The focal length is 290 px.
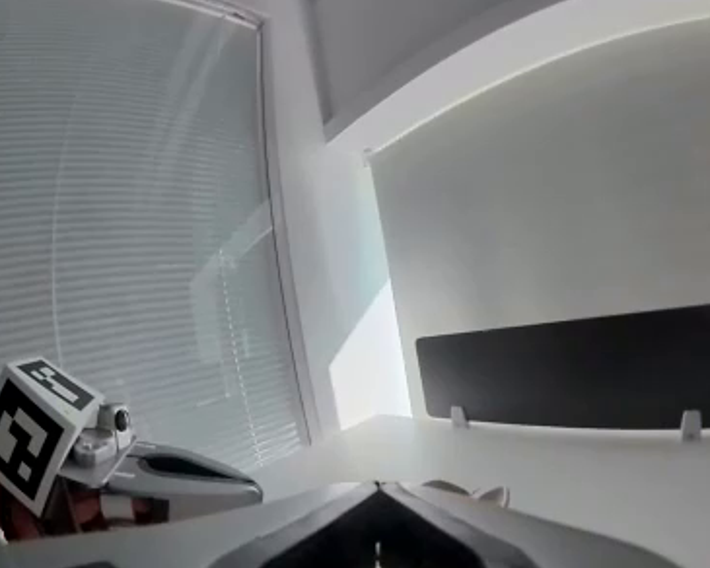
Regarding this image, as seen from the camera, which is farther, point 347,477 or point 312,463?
point 312,463

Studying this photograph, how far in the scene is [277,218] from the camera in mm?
890

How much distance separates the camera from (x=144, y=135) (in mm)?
710

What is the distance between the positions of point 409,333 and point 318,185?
1.981 feet

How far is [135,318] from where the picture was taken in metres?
0.61

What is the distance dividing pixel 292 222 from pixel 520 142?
0.71 meters

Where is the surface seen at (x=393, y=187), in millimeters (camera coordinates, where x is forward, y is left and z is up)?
(1056, -136, 352)

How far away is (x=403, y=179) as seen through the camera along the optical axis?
1027mm

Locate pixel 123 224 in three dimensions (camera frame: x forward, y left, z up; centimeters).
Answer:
(64.3, 57.0, 16.4)

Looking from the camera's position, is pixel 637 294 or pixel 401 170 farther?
pixel 401 170

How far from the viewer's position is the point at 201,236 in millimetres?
755

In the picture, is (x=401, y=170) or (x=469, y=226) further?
(x=401, y=170)

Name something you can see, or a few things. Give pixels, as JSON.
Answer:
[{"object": "case", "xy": [467, 495]}]

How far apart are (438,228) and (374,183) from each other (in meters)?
0.35

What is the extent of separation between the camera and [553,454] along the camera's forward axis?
43.0 cm

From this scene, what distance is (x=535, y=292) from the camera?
2.312ft

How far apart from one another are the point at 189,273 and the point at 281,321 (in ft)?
0.91

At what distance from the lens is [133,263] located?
63.9cm
